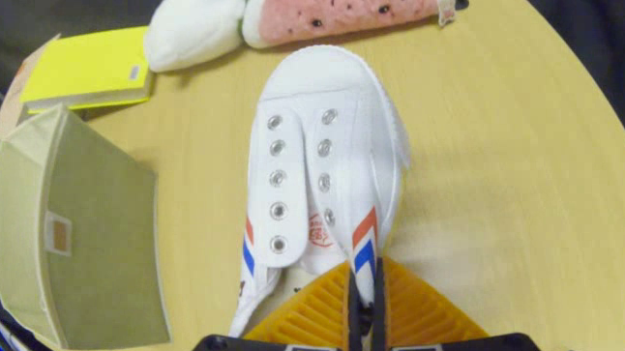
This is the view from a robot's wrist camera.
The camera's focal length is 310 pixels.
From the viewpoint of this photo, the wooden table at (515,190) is two hundred fifteen millimetres away.
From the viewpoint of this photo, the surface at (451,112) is two hundred fifty-eight millimetres away.
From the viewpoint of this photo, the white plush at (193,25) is three hundred eleven millimetres away.
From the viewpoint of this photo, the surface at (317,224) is one hundred forty-three millimetres away.
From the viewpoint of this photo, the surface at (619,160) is one hundred eighty-eight millimetres away.
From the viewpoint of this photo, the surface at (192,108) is three hundred thirty-seven millimetres away.
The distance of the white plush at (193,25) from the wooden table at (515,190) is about three hundred ninety-one millimetres.
